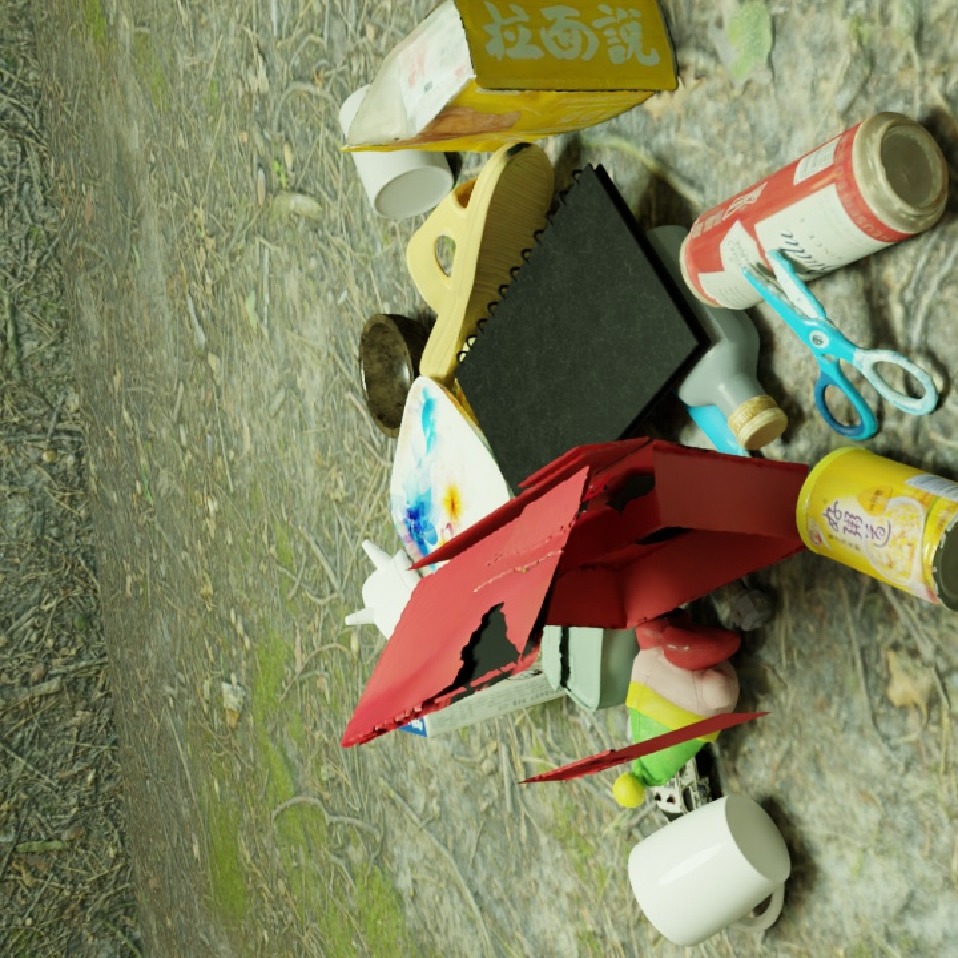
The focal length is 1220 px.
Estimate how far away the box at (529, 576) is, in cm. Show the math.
Endpoints: (380, 654), (808, 468)
Real size ≈ 28.3 cm
Size in pixels = √((808 - 380)² + (654 - 468)²) = 467 px
Distance from the camera = focal length × real size / size in pixels = 1220 × 28.3 / 467 = 73.9 cm
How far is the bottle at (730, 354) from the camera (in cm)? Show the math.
Endpoints: (670, 226), (747, 450)
Real size ≈ 15.9 cm
Size in pixels = √((747 - 670)² + (450 - 226)²) = 237 px
Distance from the camera = focal length × real size / size in pixels = 1220 × 15.9 / 237 = 81.8 cm
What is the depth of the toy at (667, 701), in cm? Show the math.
Endpoints: (665, 617), (637, 807)
Real size ≈ 13.9 cm
Size in pixels = √((665 - 637)² + (807 - 617)²) = 192 px
Distance from the camera = focal length × real size / size in pixels = 1220 × 13.9 / 192 = 88.3 cm
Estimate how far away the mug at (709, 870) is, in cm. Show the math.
Endpoints: (641, 909), (786, 842)
Real size ≈ 11.4 cm
Size in pixels = √((786 - 641)² + (909 - 842)²) = 160 px
Distance from the camera = focal length × real size / size in pixels = 1220 × 11.4 / 160 = 86.9 cm
